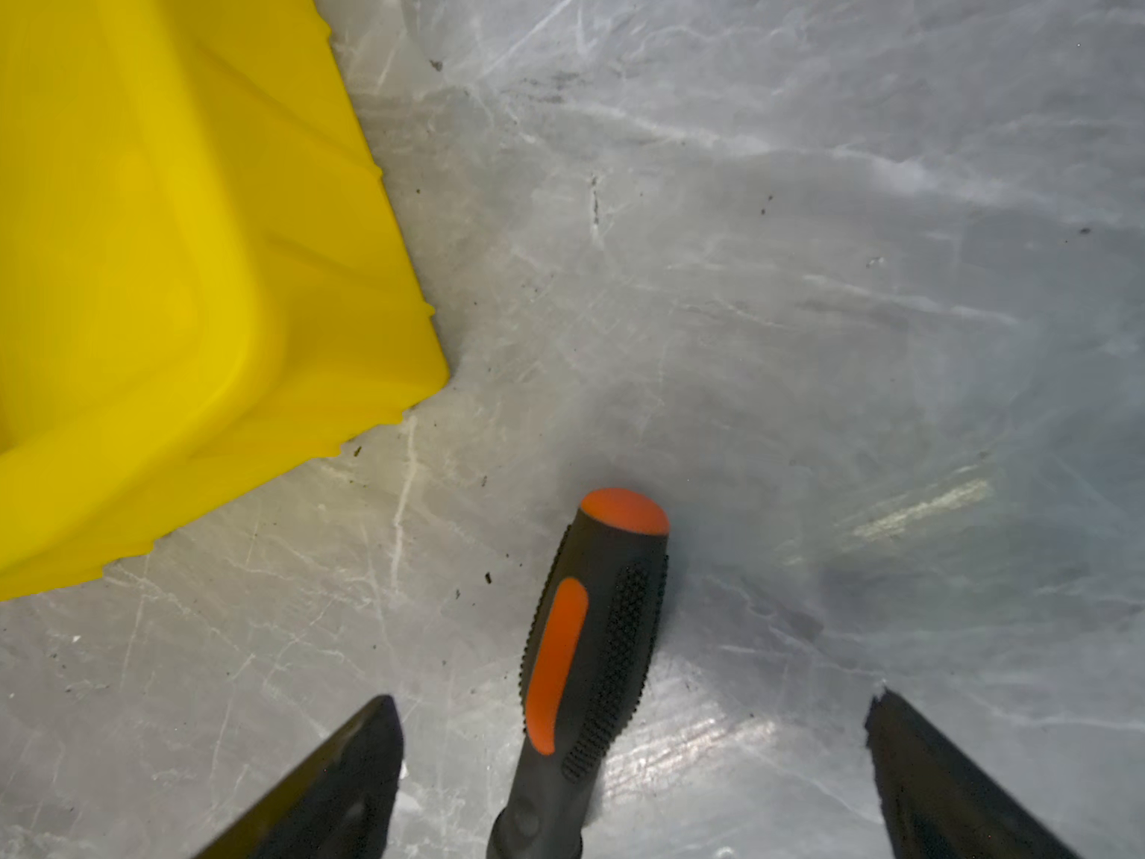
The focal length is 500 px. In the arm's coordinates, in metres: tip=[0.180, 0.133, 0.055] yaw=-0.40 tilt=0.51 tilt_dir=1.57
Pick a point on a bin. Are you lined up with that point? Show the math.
Bin: at (206, 433)
Spot straight below the gripper: (655, 659)
Offset right in the image: about -0.065 m
Offset up in the image: about 0.051 m
Image right, in the arm's axes = (cos(yaw), sin(yaw)) = (cos(-0.40), sin(-0.40)) = (0.921, -0.389)
Image up, in the arm's axes = (-sin(yaw), cos(yaw)) = (0.389, 0.921)
Move = offset right * image right + offset up * image up = -0.065 * (0.921, -0.389) + 0.051 * (0.389, 0.921) = (-0.040, 0.072) m
Goal = tip + move = (0.180, 0.133) + (-0.040, 0.072) = (0.140, 0.205) m
Length of the move = sqrt((-0.040)^2 + 0.072^2) = 0.082 m
Lined up (within 0.02 m)? 0.082 >= 0.02, so no
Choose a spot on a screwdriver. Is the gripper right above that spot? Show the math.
Screwdriver: at (594, 659)
Spot straight below the gripper: (655, 659)
Offset right in the image: about -0.013 m
Offset up in the image: about 0.002 m
Image right, in the arm's axes = (cos(yaw), sin(yaw)) = (cos(-0.40), sin(-0.40)) = (0.921, -0.389)
Image up, in the arm's axes = (-sin(yaw), cos(yaw)) = (0.389, 0.921)
Move = offset right * image right + offset up * image up = -0.013 * (0.921, -0.389) + 0.002 * (0.389, 0.921) = (-0.011, 0.007) m
Goal = tip + move = (0.180, 0.133) + (-0.011, 0.007) = (0.169, 0.140) m
Length of the move = sqrt((-0.011)^2 + 0.007^2) = 0.013 m
Lined up (within 0.02 m)? 0.013 < 0.02, so yes
